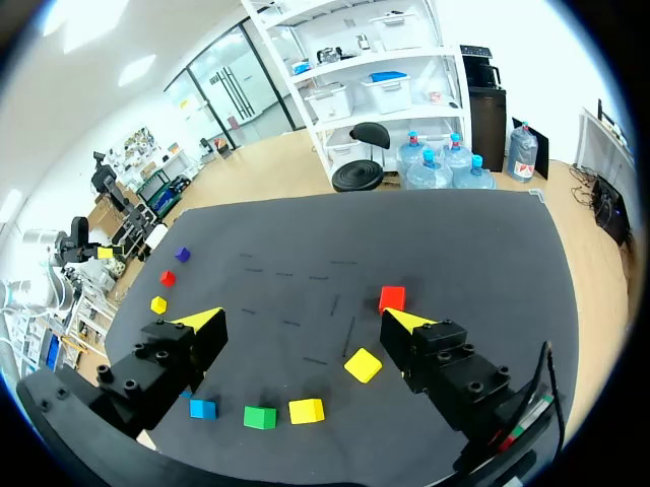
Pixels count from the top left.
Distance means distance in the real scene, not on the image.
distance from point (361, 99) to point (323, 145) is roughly 1.6 ft
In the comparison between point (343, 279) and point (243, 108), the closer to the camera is point (343, 279).
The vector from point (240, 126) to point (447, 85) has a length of 11.6 ft.
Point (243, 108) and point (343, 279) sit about 12.9 ft from each other.
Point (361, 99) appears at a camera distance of 4.6 ft.
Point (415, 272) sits 0.9 ft from the camera.
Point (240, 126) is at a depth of 11.5 ft.
